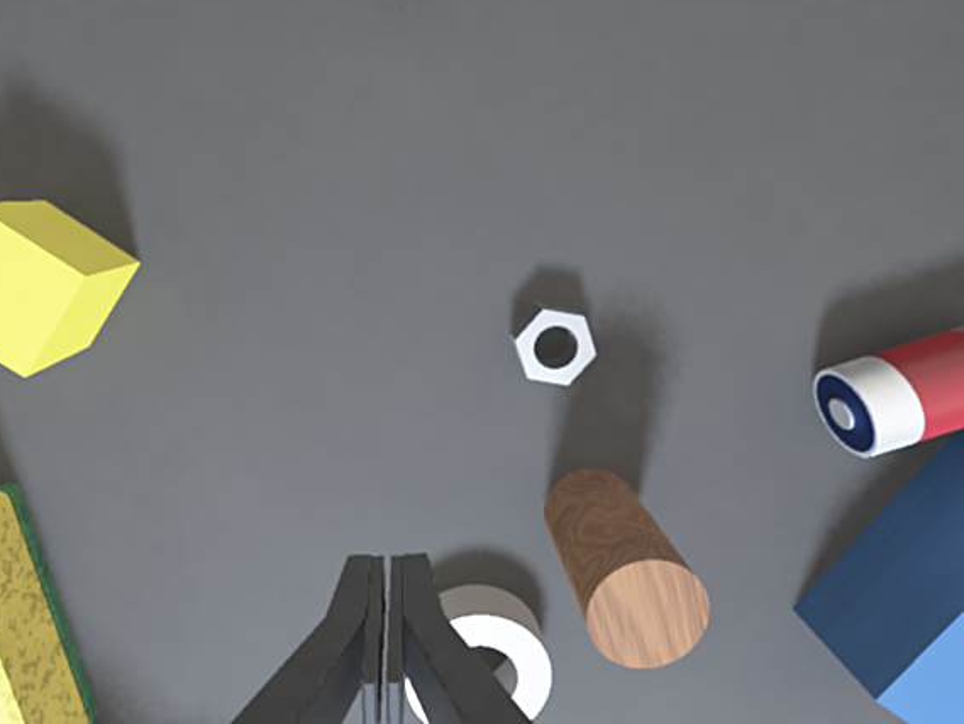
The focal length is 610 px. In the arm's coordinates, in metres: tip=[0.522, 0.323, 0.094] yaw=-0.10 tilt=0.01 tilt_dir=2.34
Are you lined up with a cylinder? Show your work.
Cylinder: pixel (624, 572)
Spot straight below the gripper: (399, 373)
Offset right in the image ≈ 0.068 m
Offset up in the image ≈ -0.044 m
Image right, in the arm's axes = (cos(yaw), sin(yaw)) = (cos(-0.10), sin(-0.10)) = (0.995, -0.100)
Image up, in the arm's axes = (-sin(yaw), cos(yaw)) = (0.100, 0.995)
Move = offset right × image right + offset up × image up = 0.068 × (0.995, -0.100) + (-0.044) × (0.100, 0.995) = (0.063, -0.051) m
New position = tip + move = (0.522, 0.323) + (0.063, -0.051) = (0.585, 0.272) m
Distance to move = √(0.063² + (-0.051)²) = 0.081 m
Lined up (within 0.02 m)? 0.081 ≥ 0.02, so no
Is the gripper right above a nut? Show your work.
Nut: pixel (565, 360)
Spot straight below the gripper: (399, 373)
Offset right in the image ≈ 0.062 m
Offset up in the image ≈ 0.006 m
Image right, in the arm's axes = (cos(yaw), sin(yaw)) = (cos(-0.10), sin(-0.10)) = (0.995, -0.100)
Image up, in the arm's axes = (-sin(yaw), cos(yaw)) = (0.100, 0.995)
Move = offset right × image right + offset up × image up = 0.062 × (0.995, -0.100) + 0.006 × (0.100, 0.995) = (0.062, 0.000) m
New position = tip + move = (0.522, 0.323) + (0.062, 0.000) = (0.584, 0.323) m
Distance to move = √(0.062² + 0.000²) = 0.062 m
Lined up (within 0.02 m)? 0.062 ≥ 0.02, so no
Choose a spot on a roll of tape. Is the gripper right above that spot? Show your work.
Roll of tape: pixel (505, 631)
Spot straight below the gripper: (399, 373)
Offset right in the image ≈ 0.039 m
Offset up in the image ≈ -0.099 m
Image right, in the arm's axes = (cos(yaw), sin(yaw)) = (cos(-0.10), sin(-0.10)) = (0.995, -0.100)
Image up, in the arm's axes = (-sin(yaw), cos(yaw)) = (0.100, 0.995)
Move = offset right × image right + offset up × image up = 0.039 × (0.995, -0.100) + (-0.099) × (0.100, 0.995) = (0.029, -0.102) m
New position = tip + move = (0.522, 0.323) + (0.029, -0.102) = (0.551, 0.221) m
Distance to move = √(0.029² + (-0.102)²) = 0.106 m
Lined up (within 0.02 m)? 0.106 ≥ 0.02, so no
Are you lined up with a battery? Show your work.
Battery: pixel (895, 394)
Spot straight below the gripper: (399, 373)
Offset right in the image ≈ 0.169 m
Offset up in the image ≈ -0.002 m
Image right, in the arm's axes = (cos(yaw), sin(yaw)) = (cos(-0.10), sin(-0.10)) = (0.995, -0.100)
Image up, in the arm's axes = (-sin(yaw), cos(yaw)) = (0.100, 0.995)
Move = offset right × image right + offset up × image up = 0.169 × (0.995, -0.100) + (-0.002) × (0.100, 0.995) = (0.168, -0.019) m
New position = tip + move = (0.522, 0.323) + (0.168, -0.019) = (0.690, 0.304) m
Distance to move = √(0.168² + (-0.019)²) = 0.169 m
Lined up (within 0.02 m)? 0.169 ≥ 0.02, so no
